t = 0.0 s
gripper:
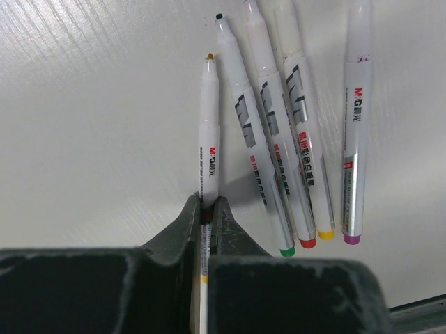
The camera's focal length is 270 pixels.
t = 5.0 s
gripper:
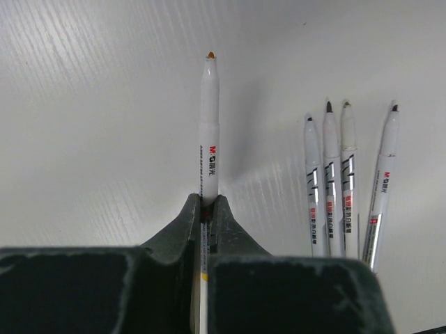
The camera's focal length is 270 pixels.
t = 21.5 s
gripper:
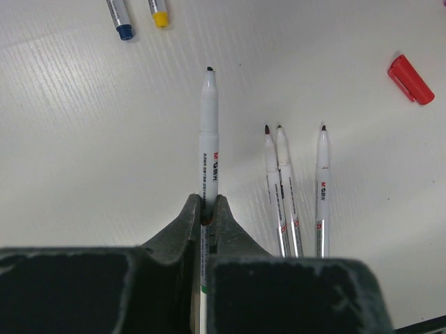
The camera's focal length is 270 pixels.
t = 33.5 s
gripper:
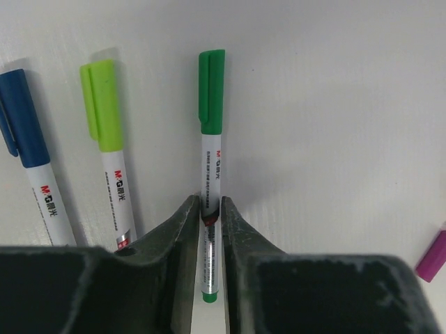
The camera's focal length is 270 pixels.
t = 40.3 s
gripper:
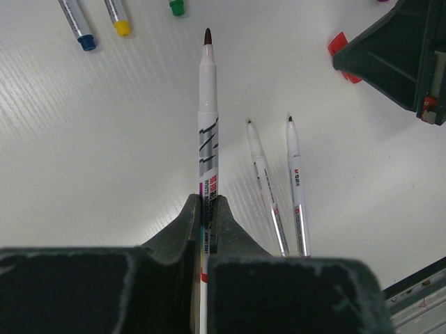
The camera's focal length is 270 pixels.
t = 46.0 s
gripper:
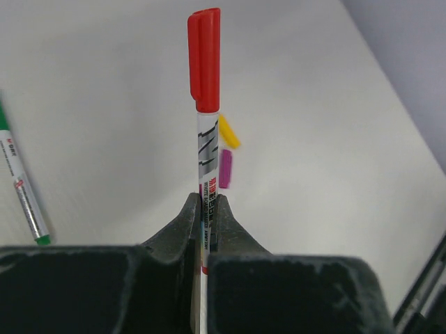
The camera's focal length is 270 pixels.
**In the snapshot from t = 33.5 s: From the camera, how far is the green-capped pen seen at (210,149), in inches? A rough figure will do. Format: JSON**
{"result_in": 6}

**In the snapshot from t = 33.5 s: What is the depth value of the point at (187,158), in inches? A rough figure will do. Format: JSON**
{"result_in": 6}

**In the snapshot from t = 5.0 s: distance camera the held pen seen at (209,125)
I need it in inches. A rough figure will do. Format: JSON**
{"result_in": 5}

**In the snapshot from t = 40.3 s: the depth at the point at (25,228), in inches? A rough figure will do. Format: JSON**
{"result_in": 8}

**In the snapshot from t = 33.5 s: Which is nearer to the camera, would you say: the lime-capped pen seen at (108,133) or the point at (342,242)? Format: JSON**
{"result": "lime-capped pen seen at (108,133)"}

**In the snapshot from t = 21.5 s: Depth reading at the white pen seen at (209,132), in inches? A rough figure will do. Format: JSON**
{"result_in": 5}

